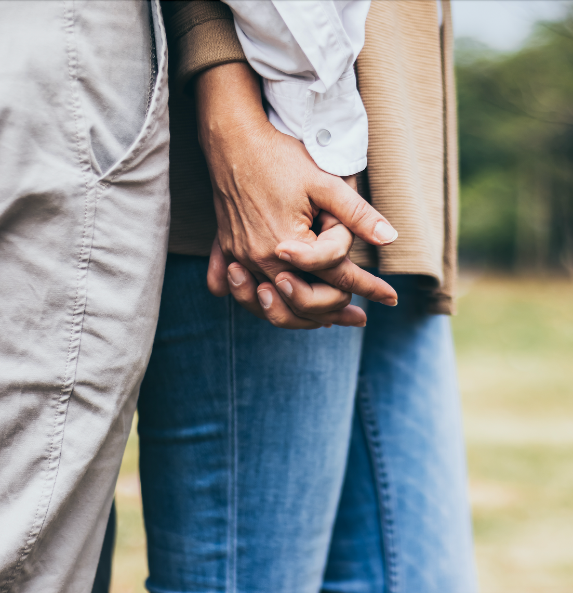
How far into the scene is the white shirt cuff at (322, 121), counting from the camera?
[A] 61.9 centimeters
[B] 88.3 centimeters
[A] 61.9 centimeters
